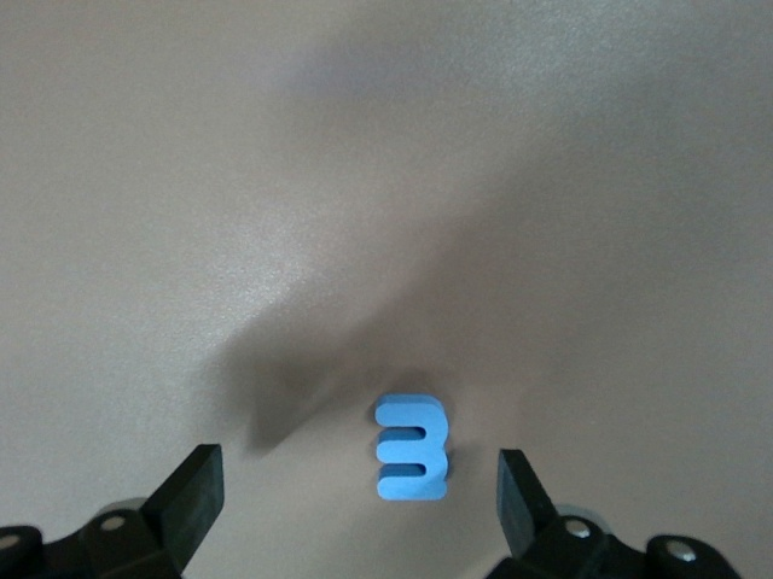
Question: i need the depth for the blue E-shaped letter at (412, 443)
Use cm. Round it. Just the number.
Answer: 16

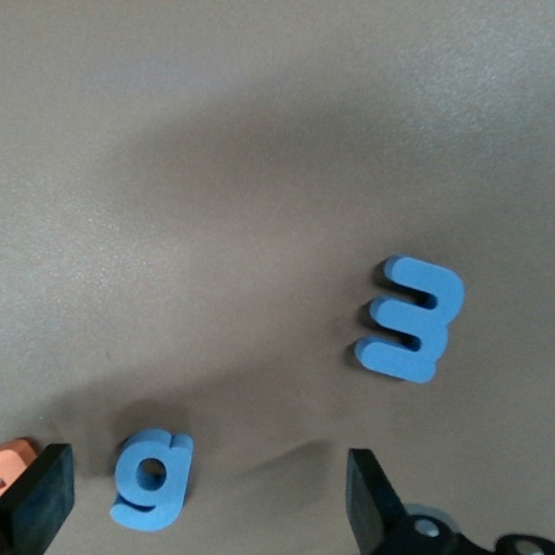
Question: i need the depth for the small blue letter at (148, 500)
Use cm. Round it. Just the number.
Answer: 15

